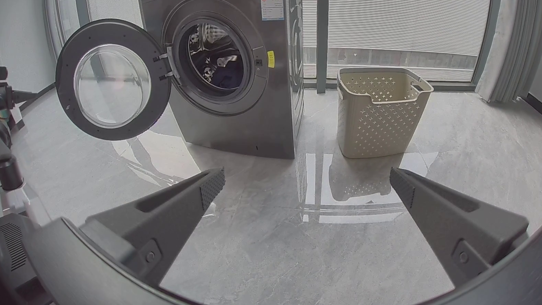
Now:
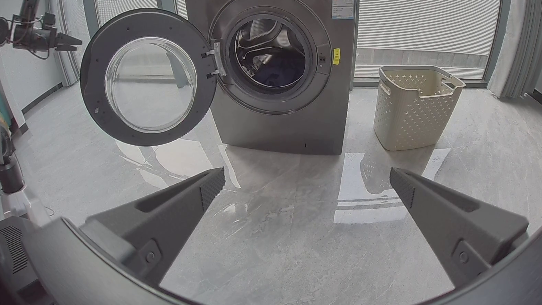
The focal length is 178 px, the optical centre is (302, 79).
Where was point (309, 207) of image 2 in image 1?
[251, 209]
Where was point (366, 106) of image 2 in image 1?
[334, 109]
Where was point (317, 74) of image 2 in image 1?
[256, 76]
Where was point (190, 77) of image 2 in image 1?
[143, 79]
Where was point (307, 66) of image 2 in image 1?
[246, 69]
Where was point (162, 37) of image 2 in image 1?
[118, 44]
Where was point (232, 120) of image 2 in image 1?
[190, 119]
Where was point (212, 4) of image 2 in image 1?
[162, 11]
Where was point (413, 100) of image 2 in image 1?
[366, 106]
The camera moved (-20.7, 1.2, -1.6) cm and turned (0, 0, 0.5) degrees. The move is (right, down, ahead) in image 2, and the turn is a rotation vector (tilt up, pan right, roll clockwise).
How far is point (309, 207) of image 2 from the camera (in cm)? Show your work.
Same point in image 1: (251, 209)
Lens distortion: too large to triangulate
Depth by eye ~ 56.0 cm
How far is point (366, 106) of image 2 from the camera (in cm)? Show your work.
Same point in image 1: (334, 109)
Lens distortion: small
Without the rotation = (334, 109) rotated by (0, 0, -0.5) degrees = (334, 109)
Parallax in x = 334 - 366 = -32 px
Pixels from centre = 334 - 302 = 32 px
Depth = (focal length * move right - pixels from centre * move ahead) / parallax = (178 * (-20.7) - 32 * (-1.6)) / (-32) = (-3684.6 - (-51.2)) / (-32) = -3633.4 / (-32) = 113.5 cm
